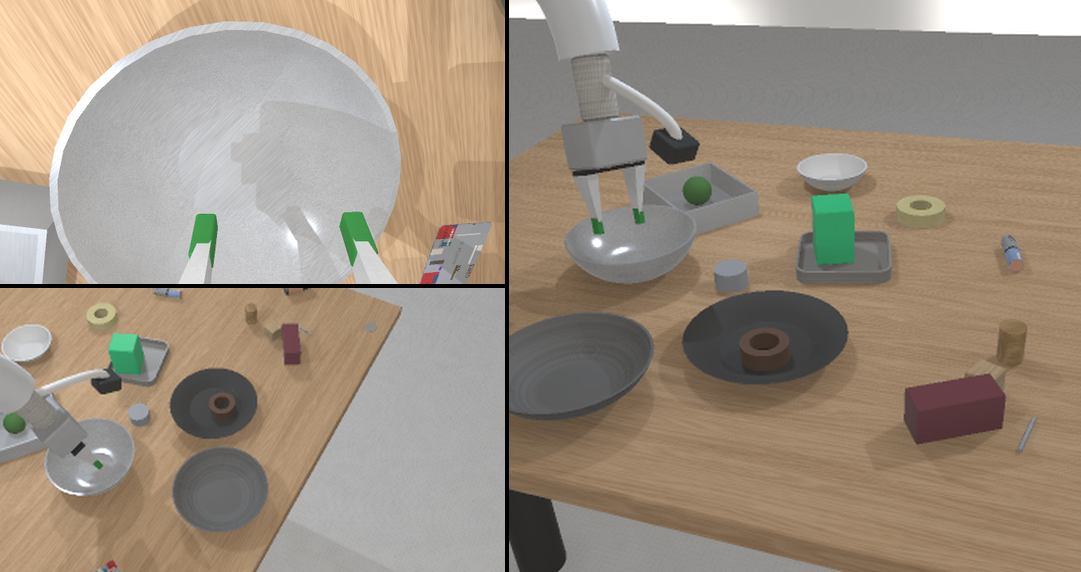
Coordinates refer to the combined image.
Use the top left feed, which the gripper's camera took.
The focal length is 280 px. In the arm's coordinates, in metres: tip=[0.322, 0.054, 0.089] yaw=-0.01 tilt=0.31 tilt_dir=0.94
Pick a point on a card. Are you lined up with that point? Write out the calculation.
Card: pixel (454, 253)
Going straight down, the gripper lands at: (254, 164)
Offset right in the picture ≈ 0.183 m
Offset up in the picture ≈ -0.109 m
Picture right, in the arm's axes = (cos(yaw), sin(yaw)) = (cos(-0.01), sin(-0.01)) = (1.000, -0.010)
Picture up, in the arm's axes = (-sin(yaw), cos(yaw)) = (0.010, 1.000)
Move = offset right × picture right + offset up × picture up = 0.183 × (1.000, -0.010) + (-0.109) × (0.010, 1.000) = (0.182, -0.111) m
New position = tip + move = (0.322, 0.054) + (0.182, -0.111) = (0.504, -0.057) m
Distance to move = √(0.182² + (-0.111)²) = 0.213 m
Lined up (within 0.02 m)? 0.213 ≥ 0.02, so no
